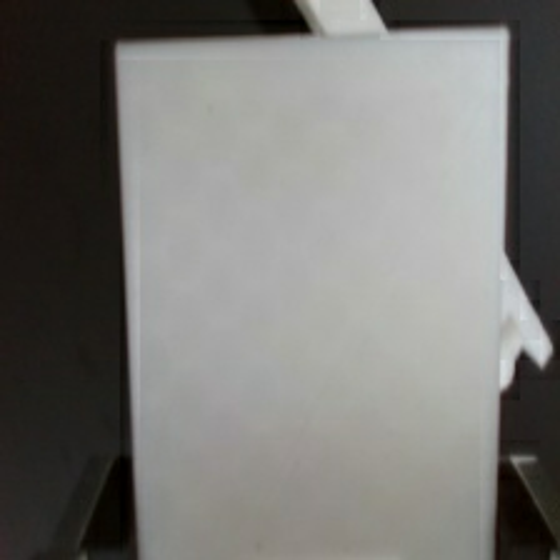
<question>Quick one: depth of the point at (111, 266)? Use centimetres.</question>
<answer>approximately 22.9 centimetres</answer>
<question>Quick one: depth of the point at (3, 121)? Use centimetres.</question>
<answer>approximately 21.8 centimetres</answer>
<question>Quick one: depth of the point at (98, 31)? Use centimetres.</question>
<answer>approximately 21.3 centimetres</answer>
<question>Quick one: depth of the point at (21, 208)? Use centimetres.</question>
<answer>approximately 22.5 centimetres</answer>
